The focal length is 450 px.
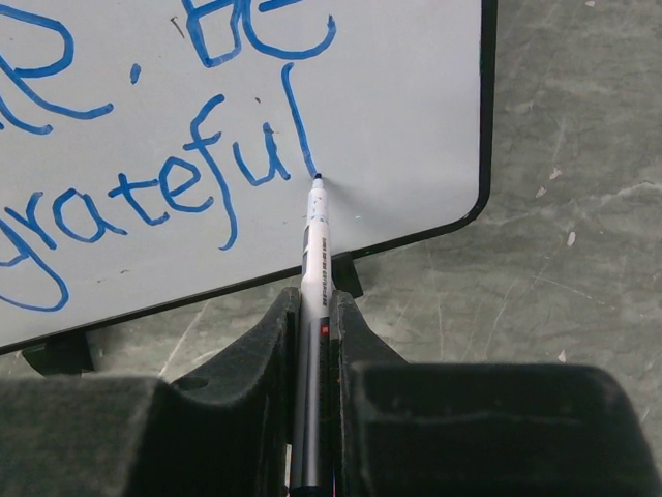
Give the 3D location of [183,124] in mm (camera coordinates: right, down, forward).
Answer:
(-55, -46, 167)

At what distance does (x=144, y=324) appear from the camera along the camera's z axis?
25.8 cm

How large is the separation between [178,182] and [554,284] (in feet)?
0.674

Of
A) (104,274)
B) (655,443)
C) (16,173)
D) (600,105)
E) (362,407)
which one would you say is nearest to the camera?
(362,407)

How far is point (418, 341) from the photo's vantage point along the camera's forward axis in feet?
0.817

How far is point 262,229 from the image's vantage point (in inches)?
8.20

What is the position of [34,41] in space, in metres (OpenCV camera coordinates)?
(-0.093, -0.065, 0.140)

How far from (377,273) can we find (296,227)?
0.219ft

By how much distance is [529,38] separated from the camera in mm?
276

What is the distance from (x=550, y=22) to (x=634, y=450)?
31.4 centimetres

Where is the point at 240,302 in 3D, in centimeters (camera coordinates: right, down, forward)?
(-5.2, 3.1, 25.8)

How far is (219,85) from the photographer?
15.9cm

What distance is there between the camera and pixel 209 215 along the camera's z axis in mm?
198

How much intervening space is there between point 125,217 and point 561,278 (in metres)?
0.227

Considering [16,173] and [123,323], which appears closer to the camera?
[16,173]

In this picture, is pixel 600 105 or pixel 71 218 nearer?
pixel 71 218

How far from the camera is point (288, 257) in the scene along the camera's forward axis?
223 millimetres

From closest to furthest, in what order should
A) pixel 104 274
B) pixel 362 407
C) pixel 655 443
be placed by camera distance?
pixel 362 407
pixel 104 274
pixel 655 443

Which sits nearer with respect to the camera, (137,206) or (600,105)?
(137,206)

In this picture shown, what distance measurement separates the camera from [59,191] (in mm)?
178

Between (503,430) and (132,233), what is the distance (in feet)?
0.636

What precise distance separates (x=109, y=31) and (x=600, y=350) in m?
0.271

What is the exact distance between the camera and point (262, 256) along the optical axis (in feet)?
0.720
